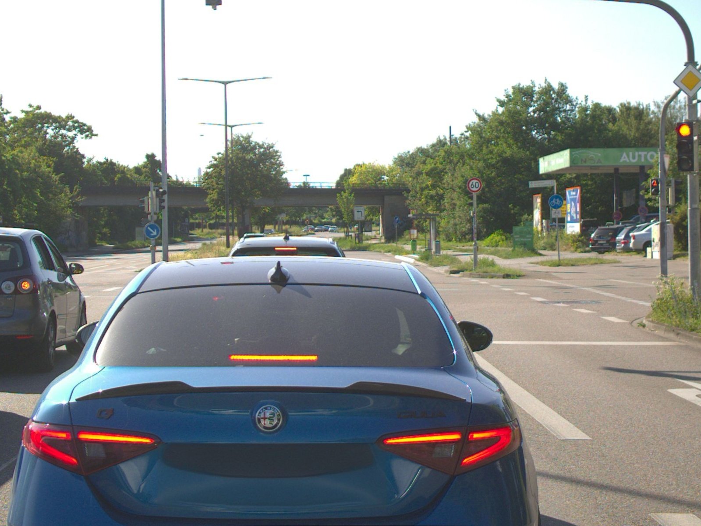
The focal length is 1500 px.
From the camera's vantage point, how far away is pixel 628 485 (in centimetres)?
932

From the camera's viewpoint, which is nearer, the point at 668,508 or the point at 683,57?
the point at 668,508

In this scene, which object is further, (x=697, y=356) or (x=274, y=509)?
(x=697, y=356)

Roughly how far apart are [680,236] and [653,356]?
42010mm

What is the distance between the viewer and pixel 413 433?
15.0ft

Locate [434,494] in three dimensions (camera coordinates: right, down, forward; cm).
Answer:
(26, 70, 459)

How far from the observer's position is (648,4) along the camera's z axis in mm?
24689

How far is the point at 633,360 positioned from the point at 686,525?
1078 cm

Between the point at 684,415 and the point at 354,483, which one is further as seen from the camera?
the point at 684,415

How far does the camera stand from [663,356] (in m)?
19.3

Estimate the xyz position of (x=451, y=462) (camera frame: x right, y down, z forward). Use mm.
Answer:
(313, 615, 4665)

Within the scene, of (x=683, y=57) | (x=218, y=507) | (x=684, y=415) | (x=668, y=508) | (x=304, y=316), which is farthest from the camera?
(x=683, y=57)

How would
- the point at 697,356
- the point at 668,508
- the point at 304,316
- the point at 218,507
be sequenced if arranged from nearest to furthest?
the point at 218,507 < the point at 304,316 < the point at 668,508 < the point at 697,356

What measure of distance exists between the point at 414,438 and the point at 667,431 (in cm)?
767

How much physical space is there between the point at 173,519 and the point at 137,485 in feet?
0.49

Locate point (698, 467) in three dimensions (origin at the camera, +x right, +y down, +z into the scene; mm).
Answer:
(2358, 1374, 10209)

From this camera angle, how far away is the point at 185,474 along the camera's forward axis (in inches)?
182

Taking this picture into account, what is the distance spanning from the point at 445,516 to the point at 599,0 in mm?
21001

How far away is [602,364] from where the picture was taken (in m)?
18.0

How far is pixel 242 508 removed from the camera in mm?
4647

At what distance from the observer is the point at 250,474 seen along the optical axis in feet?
14.8

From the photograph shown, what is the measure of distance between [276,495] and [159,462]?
14.5 inches

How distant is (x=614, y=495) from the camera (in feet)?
29.4
